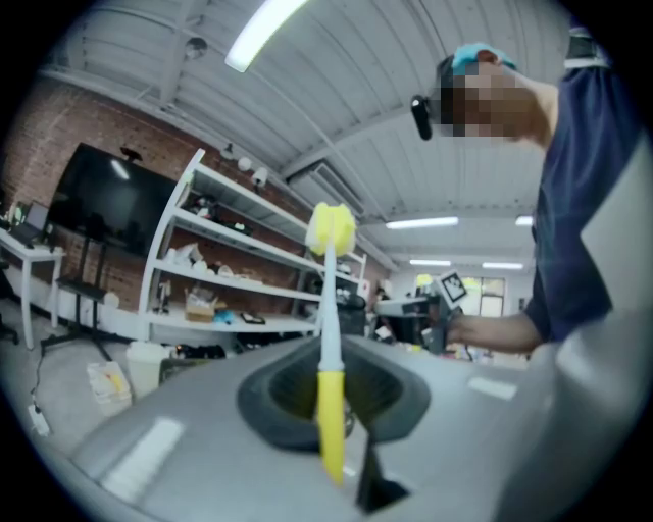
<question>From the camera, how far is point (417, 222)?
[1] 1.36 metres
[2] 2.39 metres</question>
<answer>[2] 2.39 metres</answer>
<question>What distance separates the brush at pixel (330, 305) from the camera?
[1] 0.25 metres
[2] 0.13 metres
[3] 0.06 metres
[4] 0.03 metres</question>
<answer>[2] 0.13 metres</answer>
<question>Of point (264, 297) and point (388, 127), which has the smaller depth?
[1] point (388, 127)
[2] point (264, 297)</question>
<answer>[1] point (388, 127)</answer>
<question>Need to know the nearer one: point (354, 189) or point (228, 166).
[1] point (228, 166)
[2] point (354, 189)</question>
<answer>[1] point (228, 166)</answer>
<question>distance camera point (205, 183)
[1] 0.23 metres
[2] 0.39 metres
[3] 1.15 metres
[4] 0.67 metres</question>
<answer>[3] 1.15 metres</answer>
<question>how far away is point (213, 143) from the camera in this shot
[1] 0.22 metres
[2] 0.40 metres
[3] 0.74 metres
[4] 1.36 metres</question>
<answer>[4] 1.36 metres</answer>
